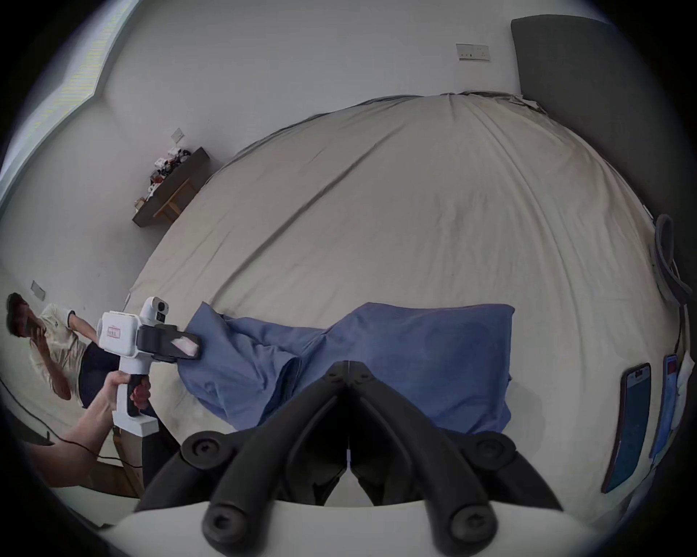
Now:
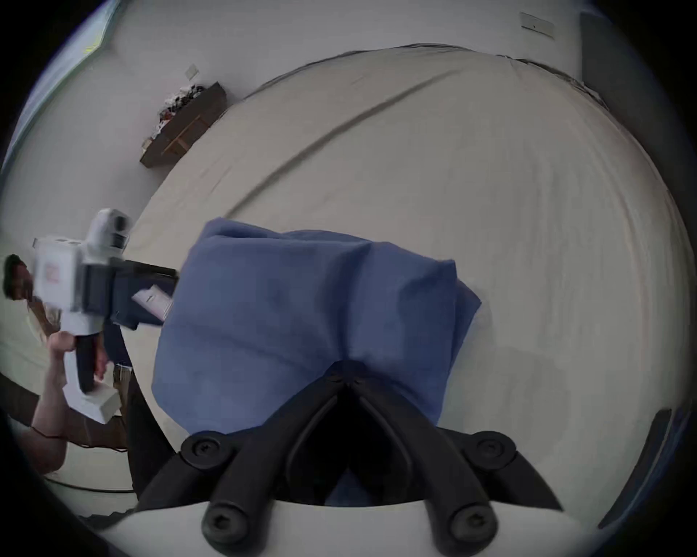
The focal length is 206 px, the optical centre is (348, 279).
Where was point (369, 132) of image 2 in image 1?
[323, 212]
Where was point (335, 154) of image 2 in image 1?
[300, 233]
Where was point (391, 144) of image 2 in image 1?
[337, 221]
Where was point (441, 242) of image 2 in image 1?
[364, 288]
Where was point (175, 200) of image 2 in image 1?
[177, 265]
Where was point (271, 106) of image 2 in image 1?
[250, 179]
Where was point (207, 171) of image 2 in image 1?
[203, 241]
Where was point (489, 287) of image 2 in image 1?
[393, 311]
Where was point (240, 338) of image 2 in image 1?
[248, 358]
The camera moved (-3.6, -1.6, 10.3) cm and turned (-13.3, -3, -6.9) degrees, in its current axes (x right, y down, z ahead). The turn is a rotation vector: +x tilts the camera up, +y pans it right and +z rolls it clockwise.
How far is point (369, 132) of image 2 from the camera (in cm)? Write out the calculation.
In image 1: (323, 212)
Lens distortion: too large to triangulate
Depth ≈ 22.8 cm
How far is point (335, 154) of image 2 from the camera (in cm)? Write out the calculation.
In image 1: (300, 233)
Lens distortion: too large to triangulate
Depth ≈ 22.7 cm
